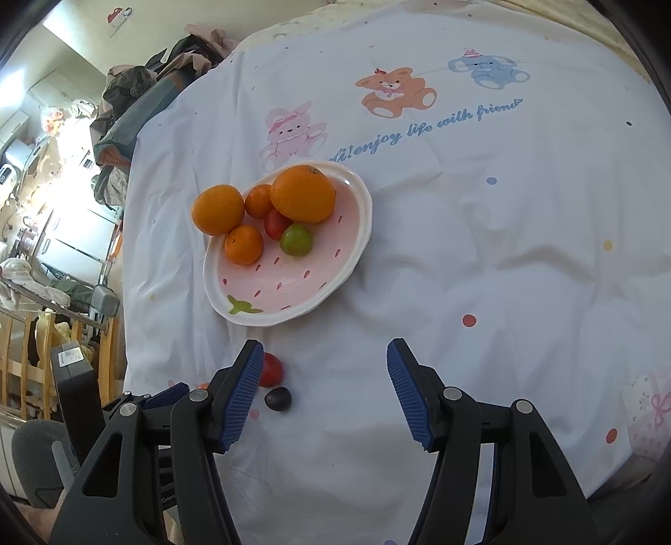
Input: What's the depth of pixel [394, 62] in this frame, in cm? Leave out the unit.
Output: 30.4
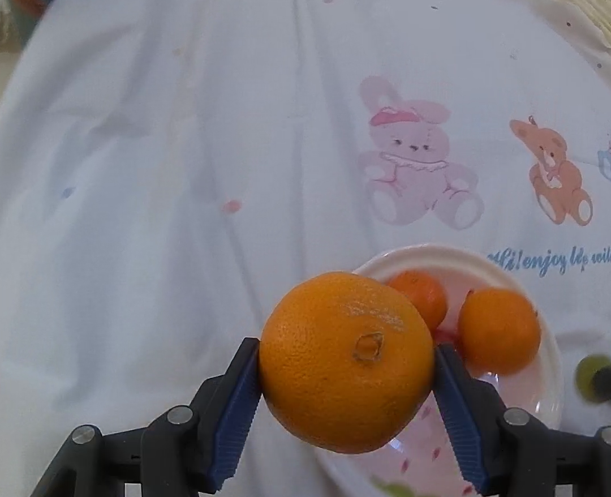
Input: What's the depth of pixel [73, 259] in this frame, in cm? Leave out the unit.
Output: 19.7
